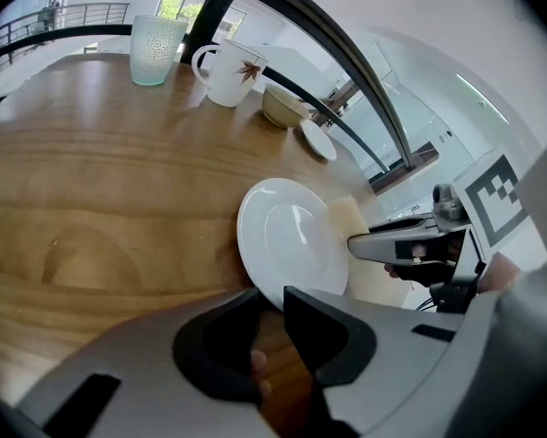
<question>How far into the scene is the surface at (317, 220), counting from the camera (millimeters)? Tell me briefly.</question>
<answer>The surface at (317, 220) sits 185 millimeters from the camera.</answer>
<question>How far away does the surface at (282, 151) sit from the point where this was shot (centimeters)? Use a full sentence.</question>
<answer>From the lens, the surface at (282, 151) is about 23.4 centimeters away.</answer>
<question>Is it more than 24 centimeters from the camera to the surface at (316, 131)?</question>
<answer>yep</answer>
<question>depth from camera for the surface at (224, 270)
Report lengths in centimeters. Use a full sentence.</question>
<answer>The camera is separated from the surface at (224, 270) by 10.6 centimeters.</answer>
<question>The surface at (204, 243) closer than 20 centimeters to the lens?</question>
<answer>yep</answer>
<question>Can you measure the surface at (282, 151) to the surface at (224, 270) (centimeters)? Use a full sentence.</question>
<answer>In the real scene, the surface at (282, 151) and the surface at (224, 270) are separated by 20.6 centimeters, point to point.</answer>
